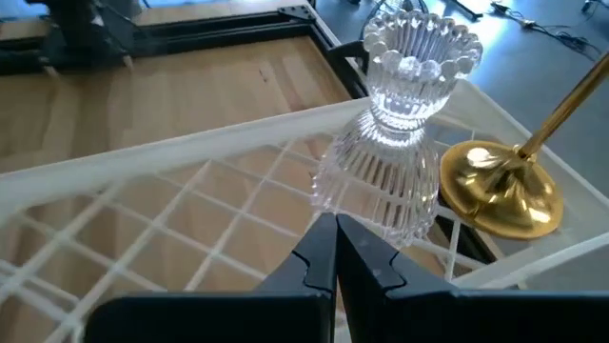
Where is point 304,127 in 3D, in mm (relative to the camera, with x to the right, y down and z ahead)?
(-4, -28, 195)

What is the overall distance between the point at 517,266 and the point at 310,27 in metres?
0.526

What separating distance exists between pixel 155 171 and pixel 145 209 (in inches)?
6.99

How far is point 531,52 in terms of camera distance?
7.093ft

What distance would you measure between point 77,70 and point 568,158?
1.933 meters

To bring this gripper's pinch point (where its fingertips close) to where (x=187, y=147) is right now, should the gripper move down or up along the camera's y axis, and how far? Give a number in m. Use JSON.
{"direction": "up", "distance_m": 0.033}

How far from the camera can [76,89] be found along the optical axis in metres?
0.446

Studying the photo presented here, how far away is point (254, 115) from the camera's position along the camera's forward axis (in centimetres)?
42.5

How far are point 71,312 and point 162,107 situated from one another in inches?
10.61

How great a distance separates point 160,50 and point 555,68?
2481 millimetres

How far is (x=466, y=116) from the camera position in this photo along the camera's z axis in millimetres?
213

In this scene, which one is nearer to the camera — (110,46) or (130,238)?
(130,238)

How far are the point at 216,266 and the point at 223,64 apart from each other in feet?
1.119

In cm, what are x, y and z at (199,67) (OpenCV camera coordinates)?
(-17.7, -16.6, 49.2)

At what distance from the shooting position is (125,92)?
44.5cm

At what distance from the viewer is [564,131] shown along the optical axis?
1.647 metres

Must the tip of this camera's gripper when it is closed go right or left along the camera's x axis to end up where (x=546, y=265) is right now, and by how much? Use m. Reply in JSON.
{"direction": "right", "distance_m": 0.099}

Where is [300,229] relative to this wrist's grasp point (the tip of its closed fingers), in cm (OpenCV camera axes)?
(-2.1, 4.1, 21.0)

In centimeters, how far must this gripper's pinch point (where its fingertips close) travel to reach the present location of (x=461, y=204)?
8.6

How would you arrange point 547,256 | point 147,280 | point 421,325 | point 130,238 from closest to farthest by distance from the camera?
point 421,325 → point 547,256 → point 147,280 → point 130,238

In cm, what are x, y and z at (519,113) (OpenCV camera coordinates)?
(117.3, -32.3, 172.5)

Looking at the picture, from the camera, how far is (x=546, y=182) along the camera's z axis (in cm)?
16.0

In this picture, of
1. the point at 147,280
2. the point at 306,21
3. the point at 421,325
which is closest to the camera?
the point at 421,325

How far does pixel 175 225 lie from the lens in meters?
0.315

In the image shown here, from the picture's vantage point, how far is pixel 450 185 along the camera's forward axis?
16.7cm

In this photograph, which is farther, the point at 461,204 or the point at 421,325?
the point at 461,204
